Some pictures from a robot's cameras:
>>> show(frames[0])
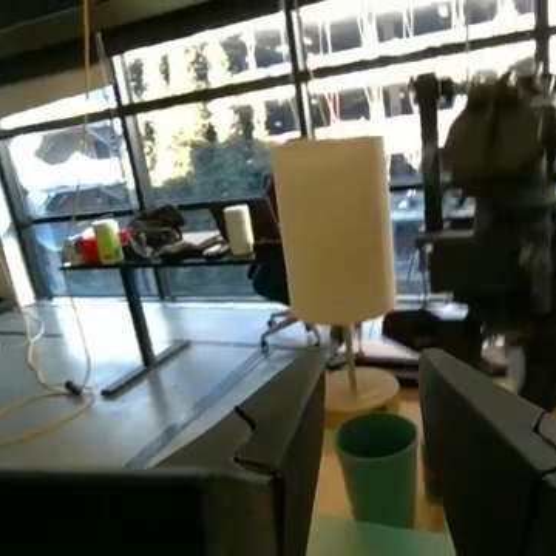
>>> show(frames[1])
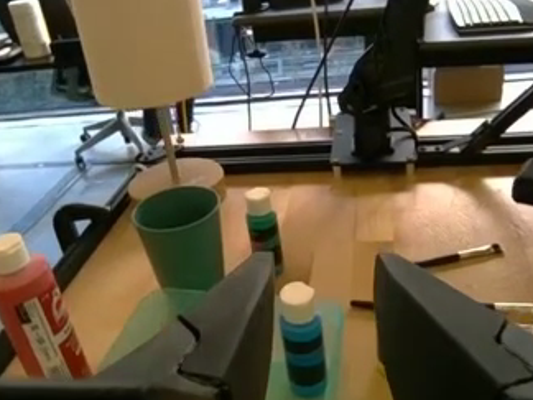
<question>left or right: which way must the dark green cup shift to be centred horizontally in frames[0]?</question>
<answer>Left</answer>
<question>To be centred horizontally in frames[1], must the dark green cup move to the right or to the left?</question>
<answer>Right</answer>
